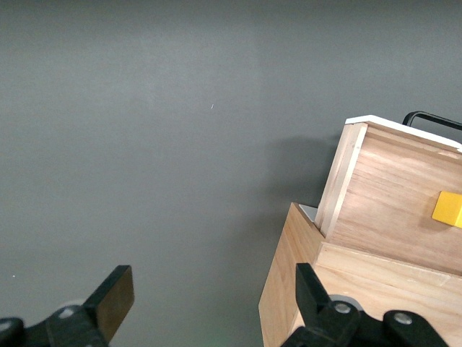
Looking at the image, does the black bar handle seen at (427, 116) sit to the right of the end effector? yes
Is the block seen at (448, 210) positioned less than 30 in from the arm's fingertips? yes
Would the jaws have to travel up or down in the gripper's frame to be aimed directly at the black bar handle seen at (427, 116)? Shift up.
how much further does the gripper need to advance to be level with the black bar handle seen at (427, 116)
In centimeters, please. About 26.4 cm along the axis.
